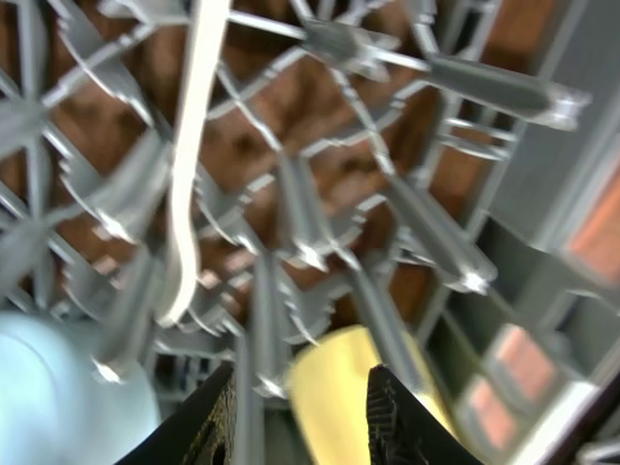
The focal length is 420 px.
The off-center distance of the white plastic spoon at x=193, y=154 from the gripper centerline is 4.1 cm left.
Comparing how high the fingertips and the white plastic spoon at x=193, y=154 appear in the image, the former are lower.
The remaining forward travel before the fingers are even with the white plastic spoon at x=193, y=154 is 8.3 cm.
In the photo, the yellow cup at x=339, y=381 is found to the right of the gripper.
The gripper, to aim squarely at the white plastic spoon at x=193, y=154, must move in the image up.
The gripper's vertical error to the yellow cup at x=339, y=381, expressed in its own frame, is 7.6 cm down.
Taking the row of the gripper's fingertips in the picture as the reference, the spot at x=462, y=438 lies below it.
